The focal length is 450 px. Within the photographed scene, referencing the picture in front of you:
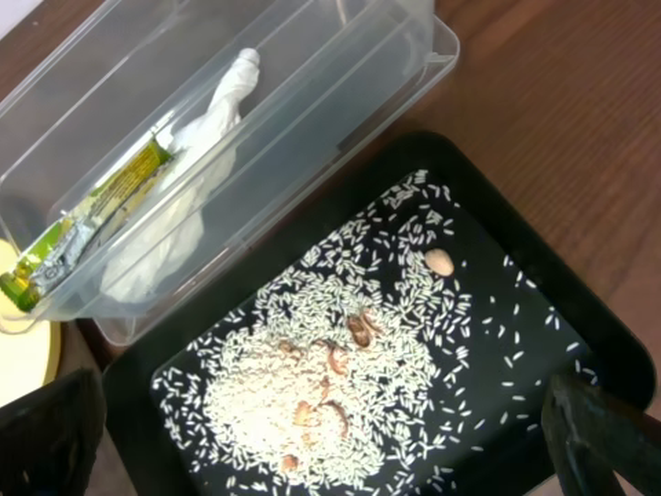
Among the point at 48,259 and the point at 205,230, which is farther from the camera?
the point at 205,230

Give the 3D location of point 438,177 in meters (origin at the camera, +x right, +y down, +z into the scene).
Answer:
(0.070, -0.046, 0.292)

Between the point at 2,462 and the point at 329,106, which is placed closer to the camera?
the point at 2,462

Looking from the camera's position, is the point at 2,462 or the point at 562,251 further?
the point at 562,251

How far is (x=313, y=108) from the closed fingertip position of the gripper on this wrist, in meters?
0.184

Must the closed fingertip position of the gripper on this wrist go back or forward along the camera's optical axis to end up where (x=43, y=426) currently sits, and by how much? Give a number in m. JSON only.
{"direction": "back", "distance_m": 0.020}

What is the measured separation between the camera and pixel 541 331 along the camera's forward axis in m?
0.261

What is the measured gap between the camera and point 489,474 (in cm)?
25.0

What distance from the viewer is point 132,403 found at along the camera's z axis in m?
0.305

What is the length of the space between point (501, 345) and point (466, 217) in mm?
80

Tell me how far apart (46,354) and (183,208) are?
0.593 feet

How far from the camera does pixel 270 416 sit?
0.285 m

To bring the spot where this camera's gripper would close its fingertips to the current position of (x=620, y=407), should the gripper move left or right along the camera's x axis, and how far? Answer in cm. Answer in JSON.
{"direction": "right", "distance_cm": 5.2}

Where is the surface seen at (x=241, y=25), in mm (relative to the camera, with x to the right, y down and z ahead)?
(-66, -166, 329)

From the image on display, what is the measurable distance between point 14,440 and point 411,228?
0.815 ft

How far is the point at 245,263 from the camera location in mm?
306

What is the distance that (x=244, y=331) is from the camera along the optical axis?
0.990 ft

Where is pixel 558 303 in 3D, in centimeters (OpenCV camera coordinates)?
(13.1, 3.2, 25.9)

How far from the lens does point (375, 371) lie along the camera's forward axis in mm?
277

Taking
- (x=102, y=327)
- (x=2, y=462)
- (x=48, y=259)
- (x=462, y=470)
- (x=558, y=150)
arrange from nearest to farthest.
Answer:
(x=2, y=462), (x=48, y=259), (x=462, y=470), (x=558, y=150), (x=102, y=327)

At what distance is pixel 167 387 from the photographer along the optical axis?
306mm

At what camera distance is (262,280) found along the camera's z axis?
0.305 m

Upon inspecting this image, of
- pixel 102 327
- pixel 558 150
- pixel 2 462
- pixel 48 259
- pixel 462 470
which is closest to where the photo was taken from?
pixel 2 462

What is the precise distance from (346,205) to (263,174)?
62 mm

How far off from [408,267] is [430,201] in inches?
1.79

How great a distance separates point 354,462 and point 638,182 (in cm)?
23.5

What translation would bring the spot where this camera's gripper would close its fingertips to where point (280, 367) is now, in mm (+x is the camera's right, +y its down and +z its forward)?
(-30, 43, 196)
